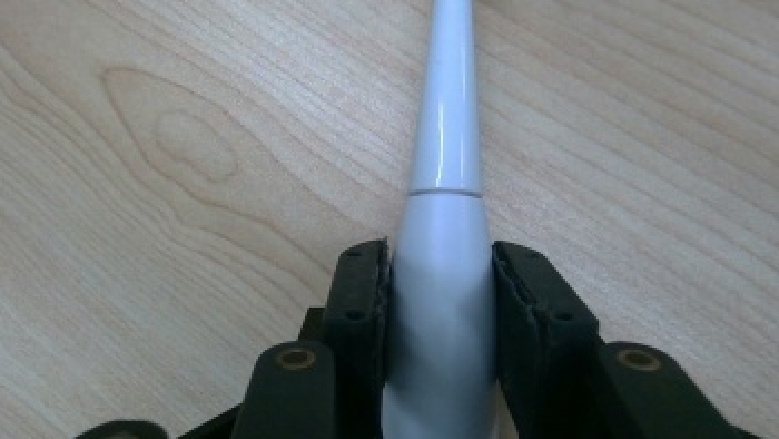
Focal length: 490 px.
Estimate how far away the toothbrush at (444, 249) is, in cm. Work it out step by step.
Real size: about 1.7 cm
Edge pixels: (395, 249), (490, 249)
Apparent size = 490 - 395 = 95 px
Distance = focal length * real size / apparent size = 490 * 1.7 / 95 = 8.8 cm
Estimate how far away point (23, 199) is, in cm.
12.3
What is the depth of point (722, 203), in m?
0.109
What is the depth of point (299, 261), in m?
0.116
